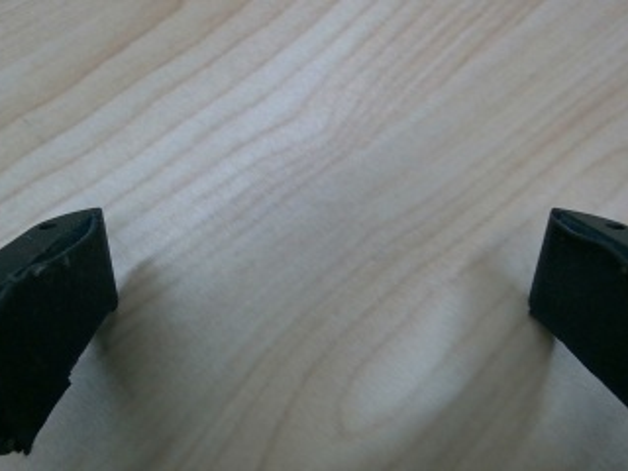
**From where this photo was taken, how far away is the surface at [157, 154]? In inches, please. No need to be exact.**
4

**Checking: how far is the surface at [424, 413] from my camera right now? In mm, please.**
86

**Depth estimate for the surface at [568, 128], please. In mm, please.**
117

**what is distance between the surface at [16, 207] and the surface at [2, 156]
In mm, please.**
16

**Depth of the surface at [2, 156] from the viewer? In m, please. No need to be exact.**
0.10

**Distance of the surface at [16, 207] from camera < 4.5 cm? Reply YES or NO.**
NO

